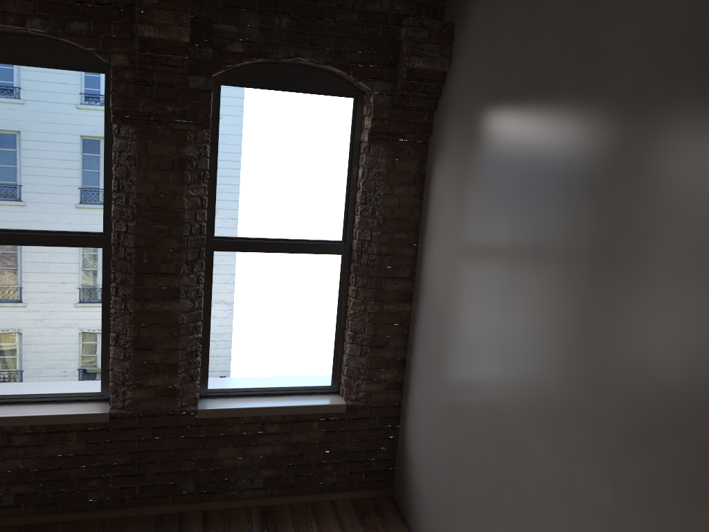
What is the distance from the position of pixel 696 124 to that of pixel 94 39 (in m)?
2.86

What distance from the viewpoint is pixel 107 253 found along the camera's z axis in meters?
3.65

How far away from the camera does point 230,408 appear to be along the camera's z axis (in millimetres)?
3857

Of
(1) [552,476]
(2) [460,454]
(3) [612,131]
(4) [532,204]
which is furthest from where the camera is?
(2) [460,454]

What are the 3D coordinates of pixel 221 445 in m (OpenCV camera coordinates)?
(-0.84, 1.32, 3.89)

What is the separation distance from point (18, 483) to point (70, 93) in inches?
90.8

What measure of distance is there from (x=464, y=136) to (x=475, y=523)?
200 centimetres

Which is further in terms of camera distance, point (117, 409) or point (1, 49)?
point (117, 409)

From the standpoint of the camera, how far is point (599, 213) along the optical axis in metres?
2.22

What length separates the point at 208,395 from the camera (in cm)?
397

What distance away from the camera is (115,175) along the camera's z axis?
11.5ft

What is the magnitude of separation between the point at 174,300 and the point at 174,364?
40 centimetres

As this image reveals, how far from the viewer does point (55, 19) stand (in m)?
3.18

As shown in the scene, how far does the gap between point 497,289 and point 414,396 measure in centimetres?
130

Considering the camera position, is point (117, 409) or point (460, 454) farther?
point (117, 409)

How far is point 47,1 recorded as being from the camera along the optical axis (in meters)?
3.15

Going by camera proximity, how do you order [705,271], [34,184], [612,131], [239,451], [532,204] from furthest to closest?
1. [239,451]
2. [34,184]
3. [532,204]
4. [612,131]
5. [705,271]

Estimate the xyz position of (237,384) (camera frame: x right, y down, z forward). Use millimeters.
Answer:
(-769, 959, 4019)

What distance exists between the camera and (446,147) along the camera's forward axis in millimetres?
3575

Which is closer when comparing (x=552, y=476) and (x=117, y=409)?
(x=552, y=476)

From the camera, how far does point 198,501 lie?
154 inches

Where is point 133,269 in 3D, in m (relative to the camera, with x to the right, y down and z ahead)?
(-1.28, 0.18, 3.55)

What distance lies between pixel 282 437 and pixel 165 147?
1.97 m
